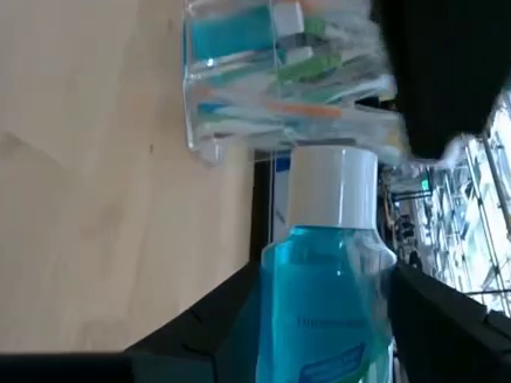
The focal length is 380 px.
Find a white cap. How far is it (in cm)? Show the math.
Position in the image: (333, 169)
Edges: (290, 185), (375, 188)
Size in pixels = √((375 - 290)² + (188 - 185)²) = 85 px
Actual size ≈ 2.2 cm
Distance from the camera = focal length × actual size / size in pixels = 380 × 2.2 / 85 = 9.8 cm
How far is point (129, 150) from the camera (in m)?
0.229
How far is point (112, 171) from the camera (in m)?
0.212
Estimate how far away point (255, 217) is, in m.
0.407
